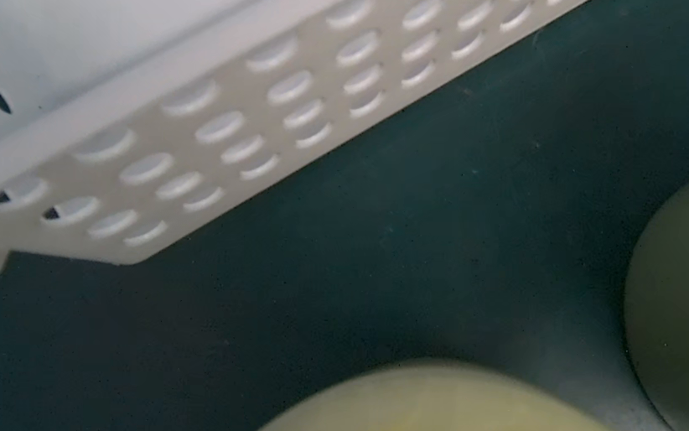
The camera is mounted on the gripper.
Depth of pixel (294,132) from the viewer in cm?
Roughly 12.2 centimeters from the viewpoint.
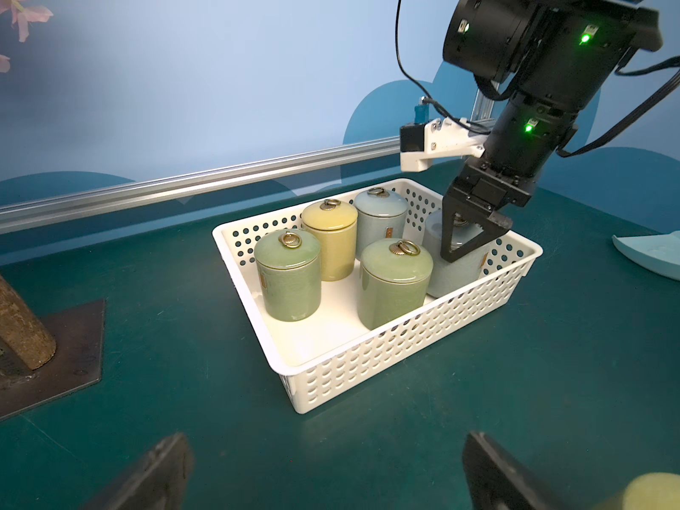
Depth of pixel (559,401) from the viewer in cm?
Roughly 27.4 centimeters from the viewpoint.
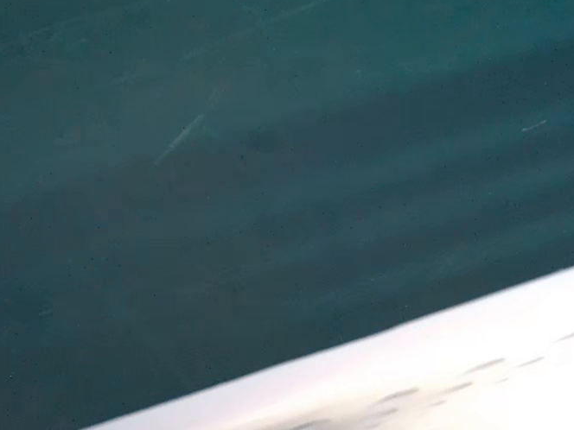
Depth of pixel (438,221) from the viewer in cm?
Roughly 16.5 centimeters from the viewpoint.
